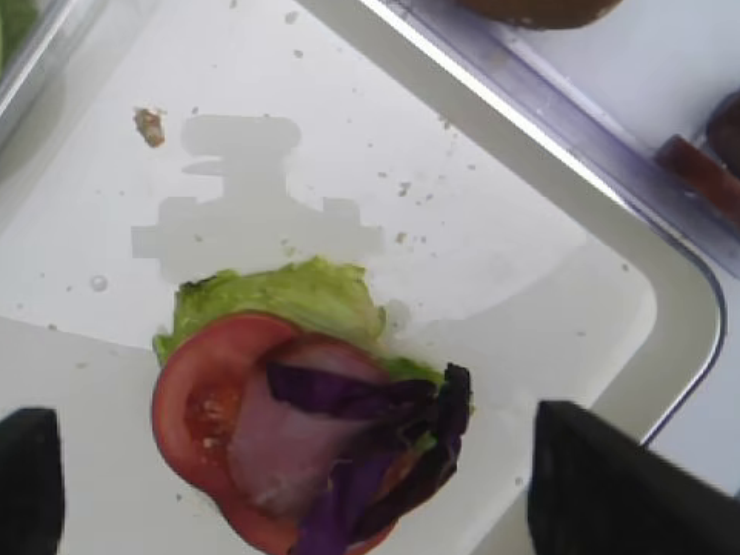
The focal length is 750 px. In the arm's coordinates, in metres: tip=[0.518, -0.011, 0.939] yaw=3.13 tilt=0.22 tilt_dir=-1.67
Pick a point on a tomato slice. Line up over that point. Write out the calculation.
Tomato slice: at (203, 380)
Spot straight below the gripper: (284, 314)
Error right in the image: about -0.026 m
Error up in the image: about -0.020 m
Image right, in the arm's axes = (cos(yaw), sin(yaw)) = (cos(3.13), sin(3.13)) = (-1.000, 0.012)
Image up, in the arm's axes = (-sin(yaw), cos(yaw)) = (-0.012, -1.000)
Move = error right * image right + error up * image up = -0.026 * (-1.000, 0.012) + (-0.020) * (-0.012, -1.000) = (0.026, 0.020) m
Goal = tip + move = (0.518, -0.011) + (0.026, 0.020) = (0.544, 0.009) m
Distance to move = sqrt(0.026^2 + 0.020^2) = 0.033 m
Lined up already (within 0.02 m)? 0.033 >= 0.02, so no
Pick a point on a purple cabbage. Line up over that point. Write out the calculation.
Purple cabbage: at (346, 515)
Spot straight below the gripper: (284, 314)
Error right in the image: about 0.019 m
Error up in the image: about -0.058 m
Image right, in the arm's axes = (cos(yaw), sin(yaw)) = (cos(3.13), sin(3.13)) = (-1.000, 0.012)
Image up, in the arm's axes = (-sin(yaw), cos(yaw)) = (-0.012, -1.000)
Move = error right * image right + error up * image up = 0.019 * (-1.000, 0.012) + (-0.058) * (-0.012, -1.000) = (-0.018, 0.058) m
Goal = tip + move = (0.518, -0.011) + (-0.018, 0.058) = (0.500, 0.047) m
Distance to move = sqrt((-0.018)^2 + 0.058^2) = 0.061 m
Lined up already (within 0.02 m)? 0.061 >= 0.02, so no
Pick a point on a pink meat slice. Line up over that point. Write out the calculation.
Pink meat slice: at (285, 449)
Spot straight below the gripper: (284, 314)
Error right in the image: about 0.000 m
Error up in the image: about -0.040 m
Image right, in the arm's axes = (cos(yaw), sin(yaw)) = (cos(3.13), sin(3.13)) = (-1.000, 0.012)
Image up, in the arm's axes = (-sin(yaw), cos(yaw)) = (-0.012, -1.000)
Move = error right * image right + error up * image up = 0.000 * (-1.000, 0.012) + (-0.040) * (-0.012, -1.000) = (0.000, 0.040) m
Goal = tip + move = (0.518, -0.011) + (0.000, 0.040) = (0.518, 0.029) m
Distance to move = sqrt(0.000^2 + 0.040^2) = 0.040 m
Lined up already (within 0.02 m)? 0.040 >= 0.02, so no
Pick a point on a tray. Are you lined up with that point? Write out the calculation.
Tray: at (511, 272)
Spot straight below the gripper: (284, 314)
Error right in the image: about 0.081 m
Error up in the image: about 0.010 m
Image right, in the arm's axes = (cos(yaw), sin(yaw)) = (cos(3.13), sin(3.13)) = (-1.000, 0.012)
Image up, in the arm's axes = (-sin(yaw), cos(yaw)) = (-0.012, -1.000)
Move = error right * image right + error up * image up = 0.081 * (-1.000, 0.012) + 0.010 * (-0.012, -1.000) = (-0.081, -0.009) m
Goal = tip + move = (0.518, -0.011) + (-0.081, -0.009) = (0.437, -0.020) m
Distance to move = sqrt((-0.081)^2 + (-0.009)^2) = 0.081 m
Lined up (within 0.02 m)? 0.081 >= 0.02, so no
